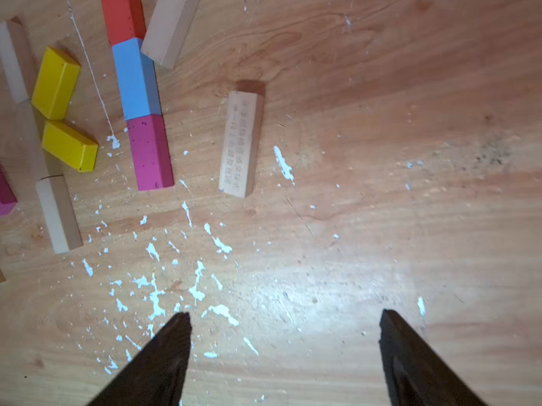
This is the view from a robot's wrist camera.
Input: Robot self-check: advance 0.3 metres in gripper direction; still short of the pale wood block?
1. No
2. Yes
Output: 1
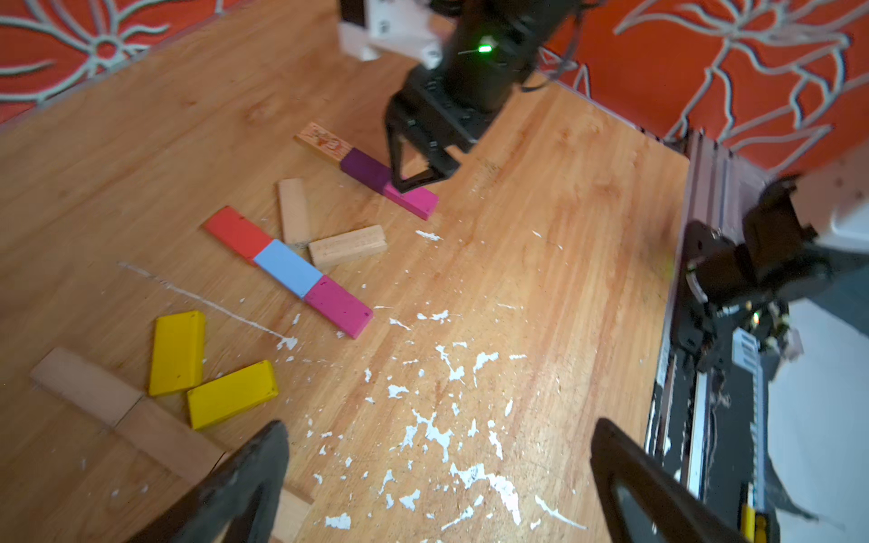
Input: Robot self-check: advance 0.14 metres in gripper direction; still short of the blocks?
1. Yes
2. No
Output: 1
